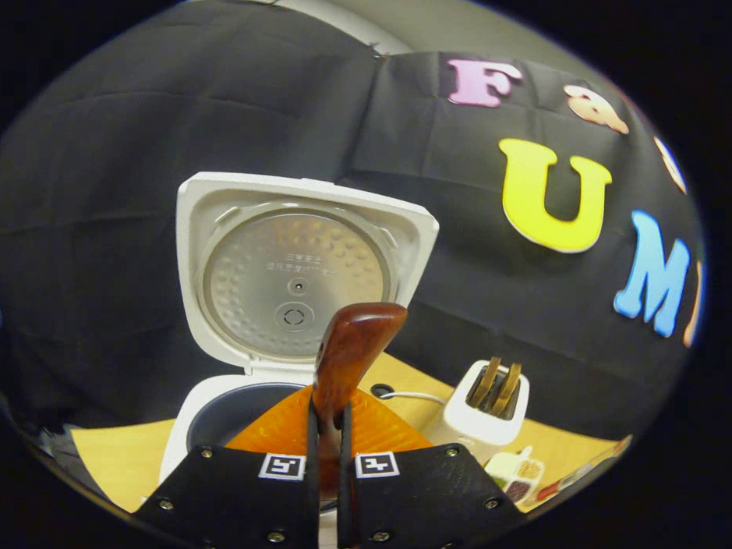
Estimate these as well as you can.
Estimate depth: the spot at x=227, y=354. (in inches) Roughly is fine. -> Close to 9 in.
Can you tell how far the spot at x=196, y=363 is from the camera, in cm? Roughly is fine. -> Maybe 76 cm.
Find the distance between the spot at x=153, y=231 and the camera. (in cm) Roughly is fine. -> I'd estimate 57 cm.
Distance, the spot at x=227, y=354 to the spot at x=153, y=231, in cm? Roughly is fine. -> They're about 66 cm apart.
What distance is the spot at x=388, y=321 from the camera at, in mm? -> Around 88 mm.
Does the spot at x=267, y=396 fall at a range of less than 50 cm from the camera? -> yes
